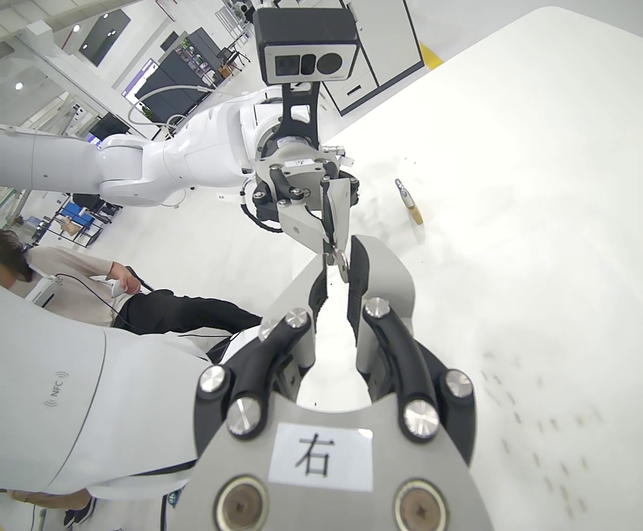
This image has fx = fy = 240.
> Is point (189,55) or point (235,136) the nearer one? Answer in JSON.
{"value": "point (235,136)"}
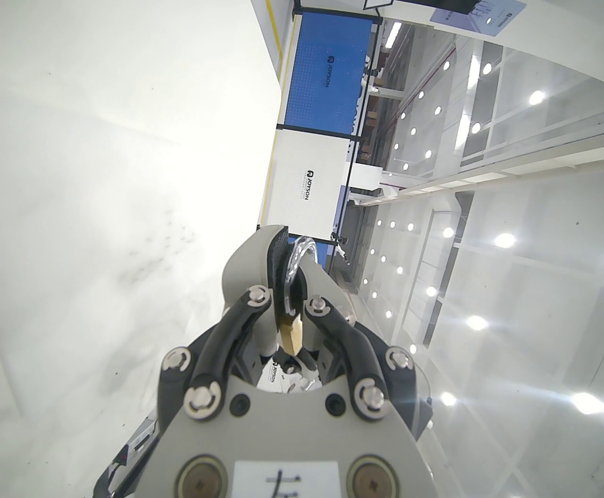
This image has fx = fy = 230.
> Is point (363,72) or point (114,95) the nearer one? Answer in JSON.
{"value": "point (114,95)"}
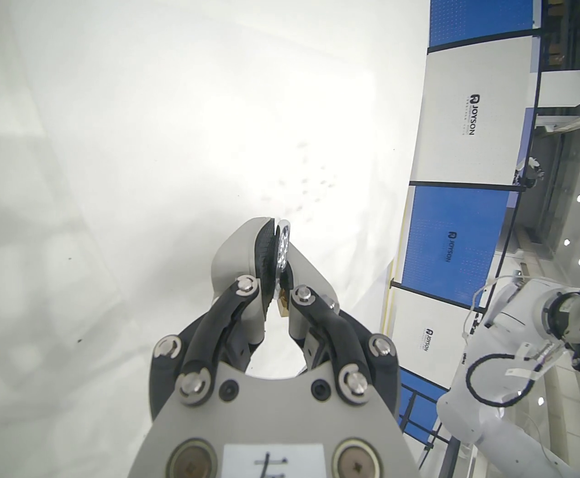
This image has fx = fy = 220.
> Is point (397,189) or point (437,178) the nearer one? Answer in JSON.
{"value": "point (397,189)"}
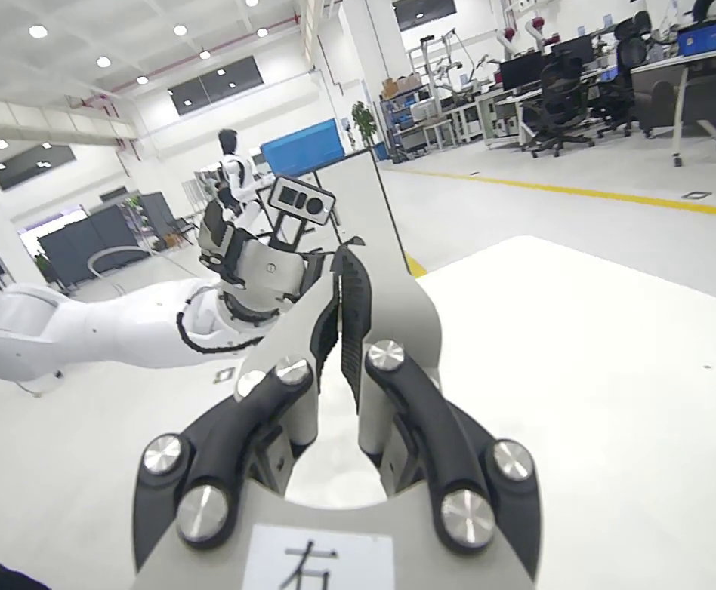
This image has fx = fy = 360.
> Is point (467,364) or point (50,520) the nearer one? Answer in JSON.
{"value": "point (467,364)"}
